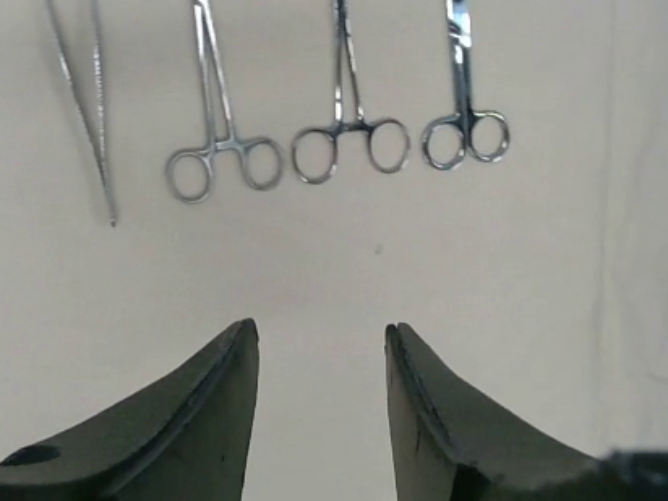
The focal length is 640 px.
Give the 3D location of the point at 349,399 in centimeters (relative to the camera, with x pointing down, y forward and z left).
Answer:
(8.6, 36.5, -0.9)

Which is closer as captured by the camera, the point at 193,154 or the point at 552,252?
the point at 193,154

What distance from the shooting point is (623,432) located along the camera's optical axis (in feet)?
1.44

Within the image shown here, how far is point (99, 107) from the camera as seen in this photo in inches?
11.36

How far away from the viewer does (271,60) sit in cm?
30.7

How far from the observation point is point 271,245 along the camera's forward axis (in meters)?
0.33

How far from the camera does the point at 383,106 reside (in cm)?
33.0

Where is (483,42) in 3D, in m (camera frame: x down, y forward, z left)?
(-0.110, 0.338, -0.080)

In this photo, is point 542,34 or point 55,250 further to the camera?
point 542,34

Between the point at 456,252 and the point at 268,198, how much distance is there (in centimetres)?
11.4

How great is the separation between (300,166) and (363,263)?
0.210 feet

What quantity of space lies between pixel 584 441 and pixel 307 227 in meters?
0.25

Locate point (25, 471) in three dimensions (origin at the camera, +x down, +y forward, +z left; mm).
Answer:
(23, 66, 32)

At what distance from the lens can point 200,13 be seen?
29.2cm

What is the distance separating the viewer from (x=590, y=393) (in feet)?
1.38

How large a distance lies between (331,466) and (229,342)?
268 mm

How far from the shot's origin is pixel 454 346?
0.38m

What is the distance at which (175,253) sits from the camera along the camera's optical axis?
1.034ft

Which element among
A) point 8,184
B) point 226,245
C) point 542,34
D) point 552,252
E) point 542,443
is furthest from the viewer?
point 552,252

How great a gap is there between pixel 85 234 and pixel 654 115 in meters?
0.33

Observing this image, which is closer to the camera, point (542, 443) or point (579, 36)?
point (542, 443)

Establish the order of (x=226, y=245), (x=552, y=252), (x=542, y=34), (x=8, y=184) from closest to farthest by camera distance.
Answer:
(x=8, y=184) < (x=226, y=245) < (x=542, y=34) < (x=552, y=252)

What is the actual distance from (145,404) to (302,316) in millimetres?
250
